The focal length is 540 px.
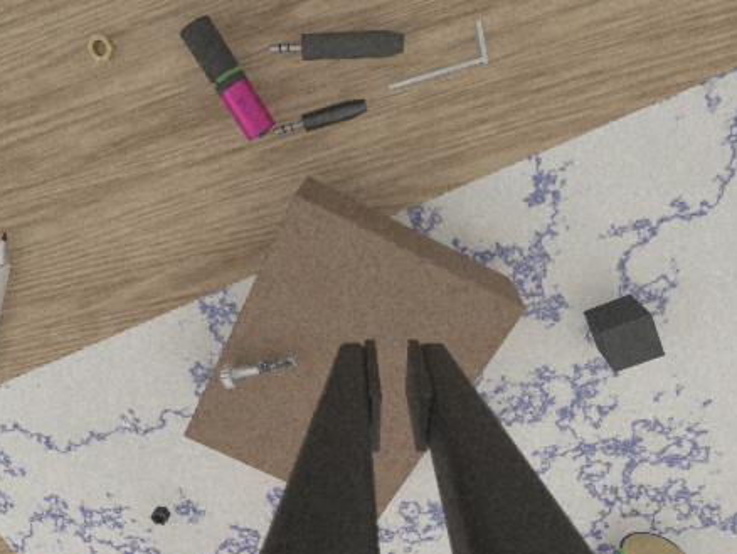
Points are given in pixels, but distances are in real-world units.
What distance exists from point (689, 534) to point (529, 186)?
0.223m

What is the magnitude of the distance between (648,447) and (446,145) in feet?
0.626

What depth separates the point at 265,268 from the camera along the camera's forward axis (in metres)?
0.221

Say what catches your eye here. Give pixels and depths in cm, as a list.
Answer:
- plug [325, 117]: 22.8 cm
- bolt [251, 369]: 22.9 cm
- nut [95, 49]: 22.6 cm
- battery [227, 78]: 21.8 cm
- block [625, 332]: 24.1 cm
- hex key [450, 68]: 22.4 cm

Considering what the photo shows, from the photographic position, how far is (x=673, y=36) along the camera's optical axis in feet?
0.724

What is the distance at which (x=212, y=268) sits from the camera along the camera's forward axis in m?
0.264

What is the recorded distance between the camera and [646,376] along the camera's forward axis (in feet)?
0.896

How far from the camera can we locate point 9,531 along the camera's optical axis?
13.11 inches

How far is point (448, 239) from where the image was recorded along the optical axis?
0.826 ft

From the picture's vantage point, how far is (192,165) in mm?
246

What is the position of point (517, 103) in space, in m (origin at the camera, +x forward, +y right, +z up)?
(0.231, 0.062, 0.073)

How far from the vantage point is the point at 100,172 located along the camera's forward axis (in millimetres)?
248

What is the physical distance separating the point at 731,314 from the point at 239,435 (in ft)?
0.779

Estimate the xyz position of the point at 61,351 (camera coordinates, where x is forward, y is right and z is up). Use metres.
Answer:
(0.285, -0.169, -0.041)
